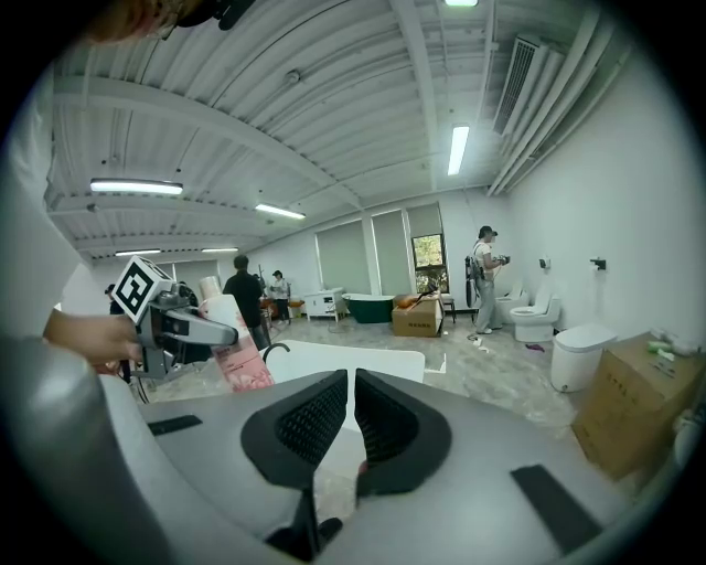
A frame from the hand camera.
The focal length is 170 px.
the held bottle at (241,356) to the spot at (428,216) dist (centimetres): 442
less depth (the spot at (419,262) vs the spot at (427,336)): spot at (427,336)
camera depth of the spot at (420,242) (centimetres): 390
